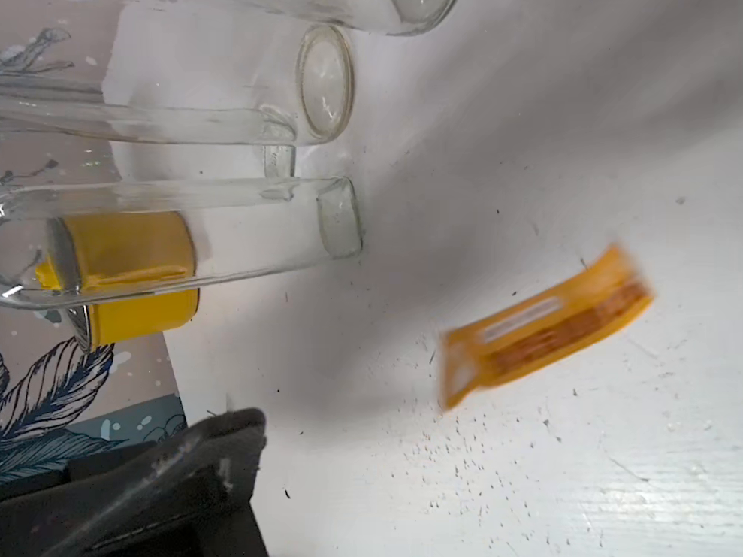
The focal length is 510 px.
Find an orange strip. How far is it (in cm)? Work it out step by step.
Position in the image: (546, 325)
Endpoints: (522, 301), (555, 362)
Size in pixels = sqrt((555 - 522)^2 + (362 - 301)^2) = 69 px
Physical size: about 3.3 cm
Depth = focal length * physical size / size in pixels = 510 * 3.3 / 69 = 24.4 cm
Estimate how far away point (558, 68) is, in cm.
22.3
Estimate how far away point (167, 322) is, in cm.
62.1
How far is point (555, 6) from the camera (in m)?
0.22
